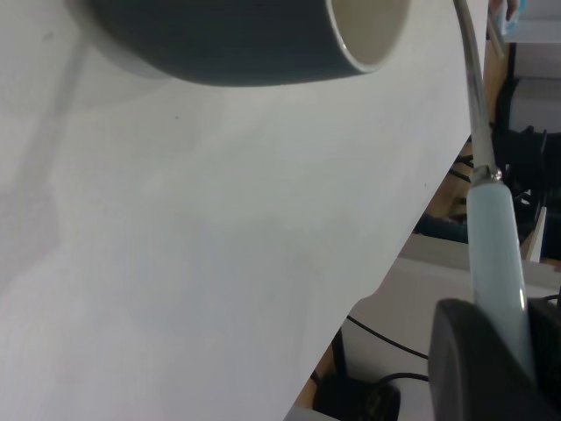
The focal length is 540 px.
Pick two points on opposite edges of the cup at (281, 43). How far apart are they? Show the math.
Actual size ~ 9.7 cm
Opposite edges: (122, 43), (394, 43)
Size in pixels = 394 - 122 = 272 px
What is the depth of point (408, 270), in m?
2.081
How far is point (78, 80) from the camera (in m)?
0.189
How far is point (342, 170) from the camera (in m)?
0.398
